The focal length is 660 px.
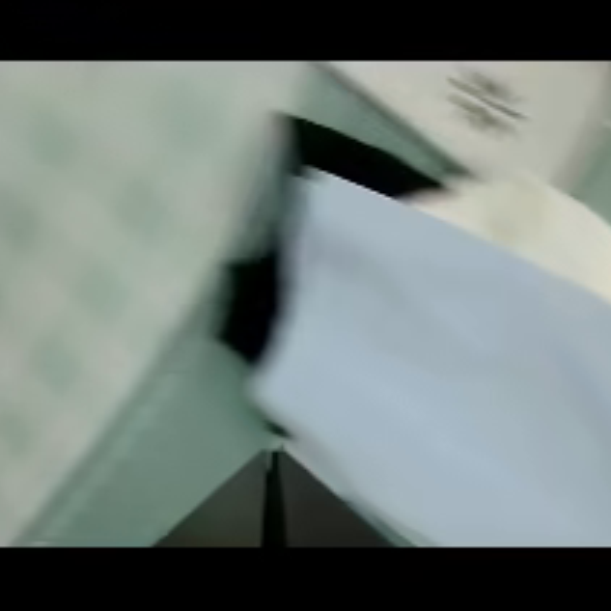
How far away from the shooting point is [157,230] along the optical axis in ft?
1.681

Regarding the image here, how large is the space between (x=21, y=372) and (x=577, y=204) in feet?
1.492

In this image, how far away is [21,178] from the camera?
0.533 m

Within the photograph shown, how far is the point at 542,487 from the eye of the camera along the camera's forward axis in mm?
438

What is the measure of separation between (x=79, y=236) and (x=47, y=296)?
0.203ft

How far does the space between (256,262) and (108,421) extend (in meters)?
0.190

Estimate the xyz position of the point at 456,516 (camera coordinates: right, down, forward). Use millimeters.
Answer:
(102, 144, 452)

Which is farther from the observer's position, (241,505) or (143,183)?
(143,183)

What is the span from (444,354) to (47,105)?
0.355 m

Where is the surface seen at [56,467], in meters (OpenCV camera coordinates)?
(-0.217, 0.141, 0.560)

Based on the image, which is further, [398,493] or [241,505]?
[398,493]

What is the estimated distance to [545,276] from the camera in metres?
0.439

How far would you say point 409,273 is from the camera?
455 mm

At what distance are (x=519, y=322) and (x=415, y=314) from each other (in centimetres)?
6.6

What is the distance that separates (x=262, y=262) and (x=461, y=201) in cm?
14.5

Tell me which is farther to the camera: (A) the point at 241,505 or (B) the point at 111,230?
(B) the point at 111,230

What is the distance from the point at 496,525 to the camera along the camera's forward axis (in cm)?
44.4

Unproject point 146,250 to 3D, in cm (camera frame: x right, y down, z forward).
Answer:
(-12.5, -4.3, 51.6)

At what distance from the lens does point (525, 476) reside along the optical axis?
1.445 feet

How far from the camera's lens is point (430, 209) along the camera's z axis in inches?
18.36

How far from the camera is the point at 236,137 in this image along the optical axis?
49.0 centimetres
